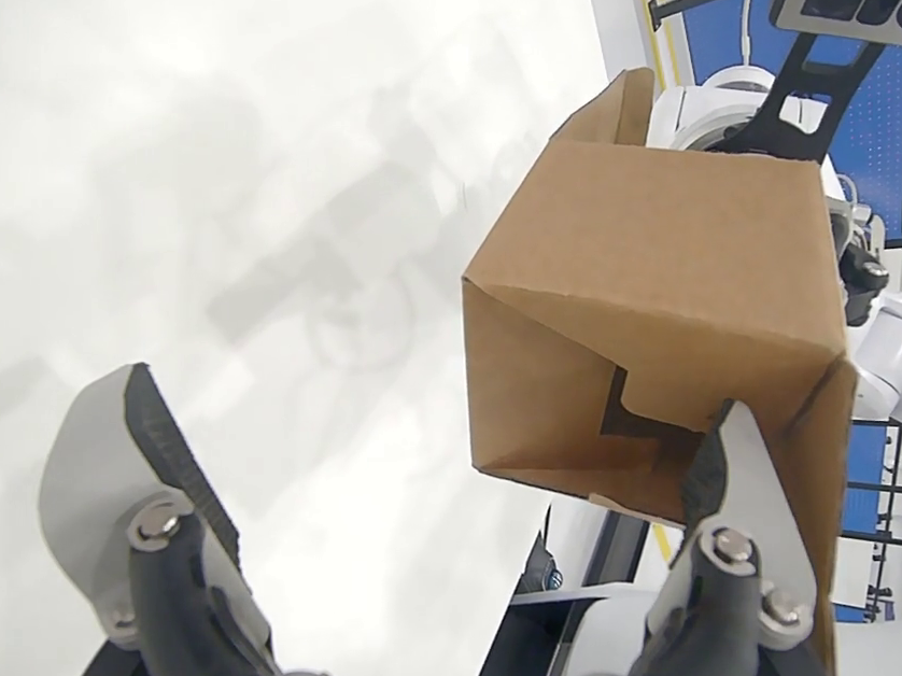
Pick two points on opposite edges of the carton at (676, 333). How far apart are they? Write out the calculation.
Physical size ≈ 9.0 cm
Edge pixels: (489, 232), (847, 426)
Size in the image = √((847 − 489)² + (426 − 232)²) = 407 px
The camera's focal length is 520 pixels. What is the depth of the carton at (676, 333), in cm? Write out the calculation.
Distance from the camera = focal length × physical size ÷ size in the image = 520 × 9.0 ÷ 407 = 11.5 cm
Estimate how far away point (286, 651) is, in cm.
25.6
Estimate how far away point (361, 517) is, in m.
0.298
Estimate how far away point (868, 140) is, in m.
2.416
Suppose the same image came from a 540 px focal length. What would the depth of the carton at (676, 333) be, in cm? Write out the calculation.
Distance from the camera = focal length × physical size ÷ size in the image = 540 × 9.0 ÷ 407 = 11.9 cm
